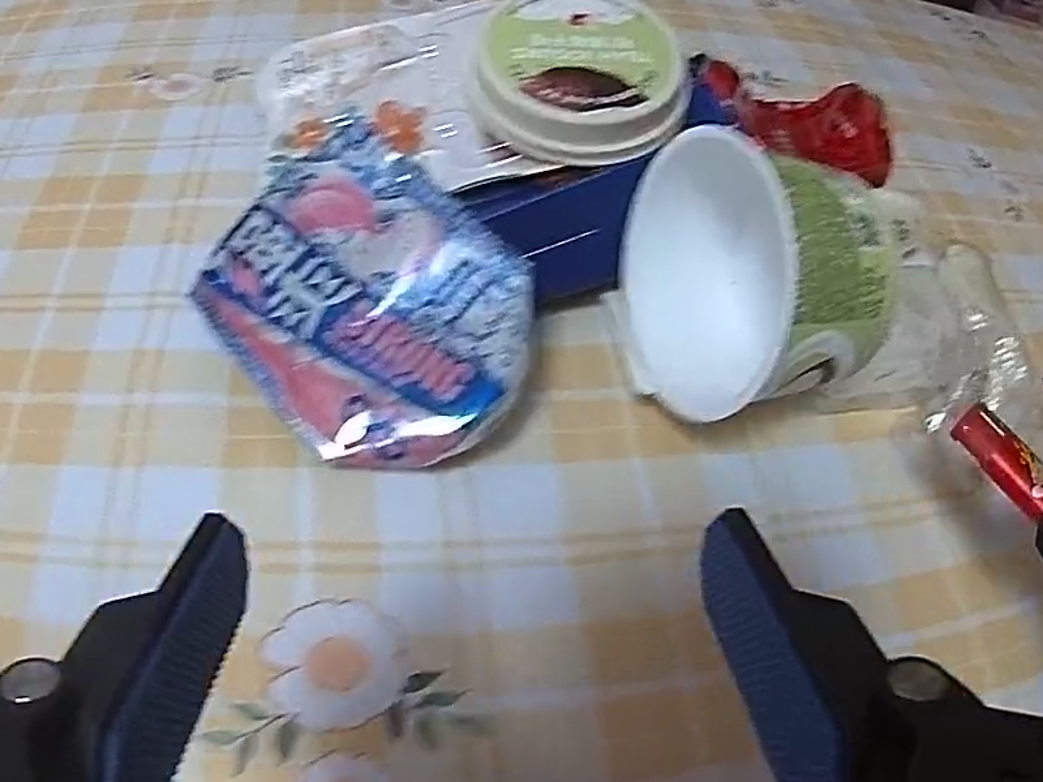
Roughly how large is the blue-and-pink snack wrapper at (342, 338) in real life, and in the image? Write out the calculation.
Real size ≈ 8.7 cm
Endpoints: (276, 411), (463, 207)
Apparent size = √((463 − 276)² + (411 − 207)²) = 277 px
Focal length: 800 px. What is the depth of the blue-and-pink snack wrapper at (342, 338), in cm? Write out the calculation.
Distance from the camera = focal length × real size ÷ apparent size = 800 × 8.7 ÷ 277 = 25.1 cm
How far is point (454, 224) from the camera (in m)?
0.256
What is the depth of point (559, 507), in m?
0.241
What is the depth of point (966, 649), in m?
0.209
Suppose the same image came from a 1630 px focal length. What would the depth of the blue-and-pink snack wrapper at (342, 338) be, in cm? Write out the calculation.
Distance from the camera = focal length × real size ÷ apparent size = 1630 × 8.7 ÷ 277 = 51.2 cm
